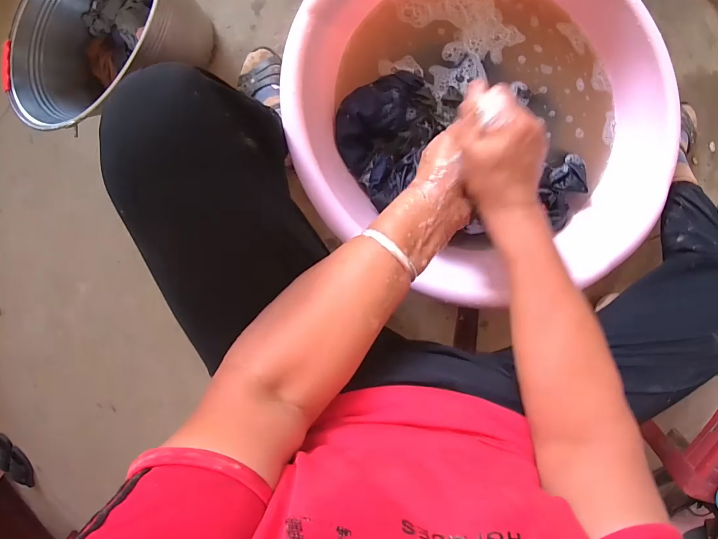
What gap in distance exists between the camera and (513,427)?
0.322 metres

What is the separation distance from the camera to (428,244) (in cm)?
34.9

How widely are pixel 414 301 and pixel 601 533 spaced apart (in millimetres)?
587

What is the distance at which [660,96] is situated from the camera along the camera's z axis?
0.426 meters

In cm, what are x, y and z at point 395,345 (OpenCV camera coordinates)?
(3.7, 7.8, 40.2)

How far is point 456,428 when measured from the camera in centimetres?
32.0

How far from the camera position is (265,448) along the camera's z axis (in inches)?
9.04

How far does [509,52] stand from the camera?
0.539 meters

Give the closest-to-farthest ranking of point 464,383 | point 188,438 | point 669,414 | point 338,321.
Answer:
point 188,438, point 338,321, point 464,383, point 669,414

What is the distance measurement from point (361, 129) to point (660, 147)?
467mm

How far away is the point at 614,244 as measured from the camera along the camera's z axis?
0.499 meters

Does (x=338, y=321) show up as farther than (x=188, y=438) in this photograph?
Yes

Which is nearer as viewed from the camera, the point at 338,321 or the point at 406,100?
the point at 338,321

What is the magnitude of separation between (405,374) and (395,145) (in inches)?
14.37

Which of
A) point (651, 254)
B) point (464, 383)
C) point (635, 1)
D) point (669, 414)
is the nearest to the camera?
point (464, 383)

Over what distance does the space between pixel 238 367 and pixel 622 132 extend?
659 millimetres

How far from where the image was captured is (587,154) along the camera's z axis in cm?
57.7

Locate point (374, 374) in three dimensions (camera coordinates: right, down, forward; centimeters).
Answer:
(1.4, 9.7, 36.0)

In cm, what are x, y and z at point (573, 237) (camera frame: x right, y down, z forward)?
(34.3, -5.0, 57.1)

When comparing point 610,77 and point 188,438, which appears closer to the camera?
point 188,438

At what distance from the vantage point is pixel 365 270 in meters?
0.318

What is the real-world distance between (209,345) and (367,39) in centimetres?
50.7

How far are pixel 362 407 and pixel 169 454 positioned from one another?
0.179 m
